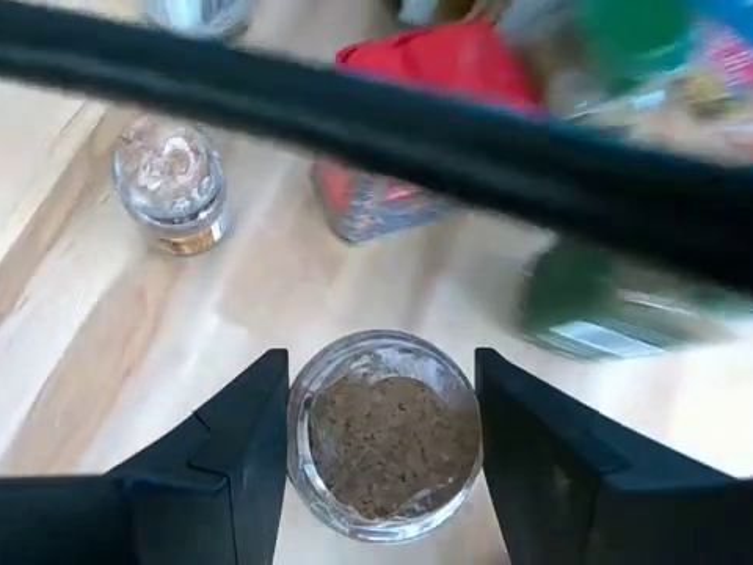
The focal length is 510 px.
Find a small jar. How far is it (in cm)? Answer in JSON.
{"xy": [168, 165], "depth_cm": 17.6}
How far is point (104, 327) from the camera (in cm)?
21.5
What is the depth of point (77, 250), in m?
0.222
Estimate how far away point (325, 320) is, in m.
0.229
